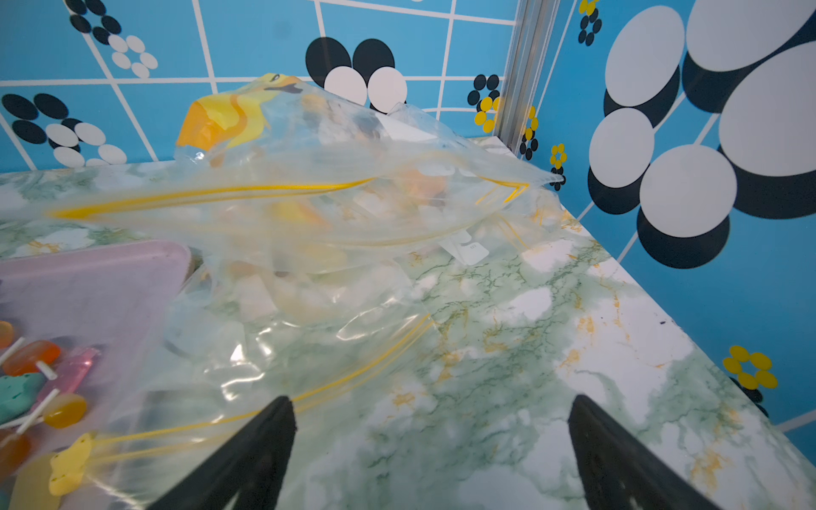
Prompt: Determine whether the lilac tray at 103,309 is positioned to the right of the gripper in the frame.
Response: Nope.

Prompt: left or right for the ziploc bag at 318,344
Response: Looks like left.

Prompt: Depth reading at the ziploc bag at 318,344?
Response: 0.192 metres, roughly.

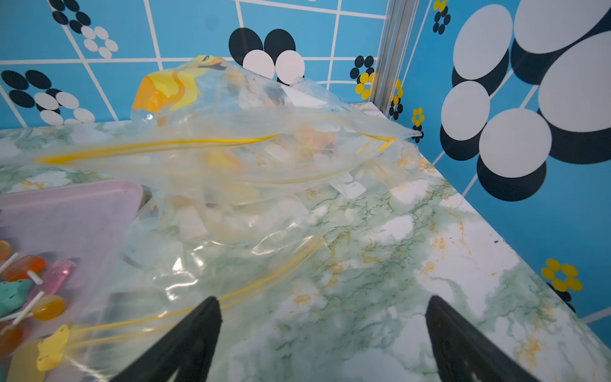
Prompt: Determine whether the lilac tray at 71,222 is positioned to the right of the gripper in the frame.
Response: Nope.

Prompt: Depth reading at the lilac tray at 71,222?
Response: 0.202 metres, roughly.

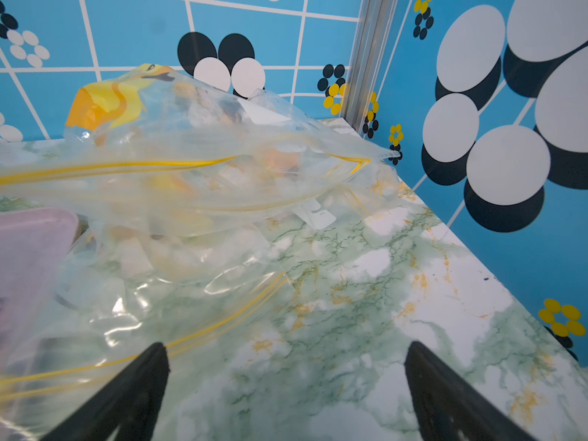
Prompt: Determine whether the ziploc bag at 135,293 is positioned to the right of the gripper in the frame.
Response: Nope.

Prompt: Depth reading at the ziploc bag at 135,293?
Response: 0.192 metres, roughly.

